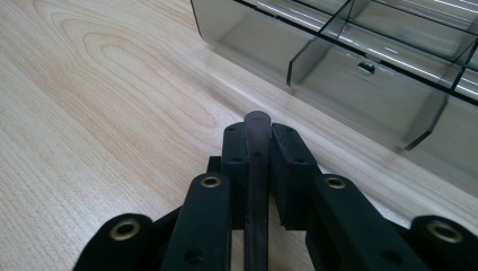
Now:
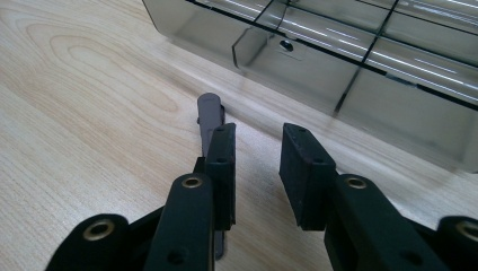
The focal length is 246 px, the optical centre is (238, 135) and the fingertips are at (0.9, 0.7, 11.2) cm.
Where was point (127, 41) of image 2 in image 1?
[165, 44]
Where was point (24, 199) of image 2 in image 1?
[36, 210]
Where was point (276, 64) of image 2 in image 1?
[329, 85]
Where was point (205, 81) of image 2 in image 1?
[249, 97]
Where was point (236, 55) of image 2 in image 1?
[291, 71]
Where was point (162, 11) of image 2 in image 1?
[211, 15]
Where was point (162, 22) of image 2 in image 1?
[207, 26]
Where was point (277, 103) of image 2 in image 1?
[331, 130]
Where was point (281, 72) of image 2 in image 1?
[335, 95]
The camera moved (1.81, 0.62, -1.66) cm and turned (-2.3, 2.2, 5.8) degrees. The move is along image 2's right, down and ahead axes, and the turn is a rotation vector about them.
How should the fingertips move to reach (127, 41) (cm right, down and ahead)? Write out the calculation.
Same point in image 1: (165, 44)
Lens distortion: small
With the camera's turn undone = (165, 44) rotated by (2.3, -2.2, -5.8) degrees = (144, 40)
Shift in x = 144 - 127 = 17 px
Pixels from centre = 144 - 238 = -94 px
Depth = (focal length * move right - pixels from centre * move ahead) / shift = (246 * 1.81 - (-94) * (-1.66)) / 17 = (445.26 - 156.04) / 17 = 289.22 / 17 = 17.0 cm
Right of the camera = (x - centre x) * depth / focal length = (127 - 238) * 17.0 / 246 = -7.7 cm
Down from the camera = (y - centre y) * depth / focal length = (41 - 135) * 17.0 / 246 = -6.5 cm
From the fingertips = (right, down, depth) - fingertips = (-7.7, -6.5, 17.0) - (0.9, 0.7, 11.2) = (-8.6, -7.2, 5.8) cm
Is that point where the fingertips would close? no
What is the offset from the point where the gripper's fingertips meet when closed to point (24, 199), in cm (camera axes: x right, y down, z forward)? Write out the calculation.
Same point in image 1: (36, 210)
Lens distortion: small
With the camera's turn undone = (36, 210) rotated by (2.3, -2.2, -5.8) degrees = (31, 222)
Shift in y = 222 - 199 = 23 px
Pixels from centre = 222 - 135 = 87 px
Depth = (focal length * move down - pixels from centre * move ahead) / shift = (246 * 0.62 - 87 * (-1.66)) / 23 = (152.52 - (-144.42)) / 23 = 296.94 / 23 = 12.9 cm
Right of the camera ≈ -11.4 cm
Down from the camera ≈ 3.4 cm
From the fingertips = (right, down, depth) - fingertips = (-11.4, 3.4, 12.9) - (0.9, 0.7, 11.2) = (-12.3, 2.7, 1.7) cm
Is that point where the fingertips would close? no
